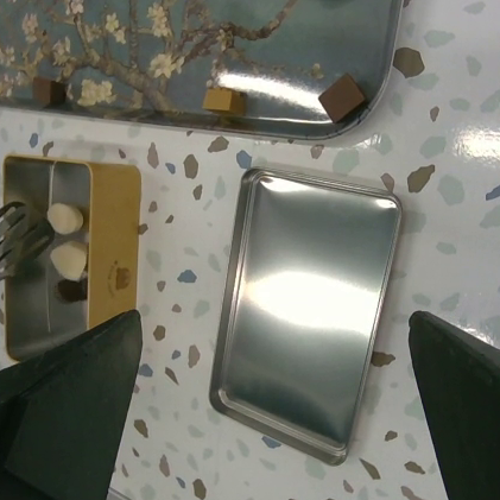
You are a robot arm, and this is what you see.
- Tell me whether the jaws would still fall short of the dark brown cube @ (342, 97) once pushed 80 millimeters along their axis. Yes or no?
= Yes
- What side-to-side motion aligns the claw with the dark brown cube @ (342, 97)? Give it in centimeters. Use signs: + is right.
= +3.9
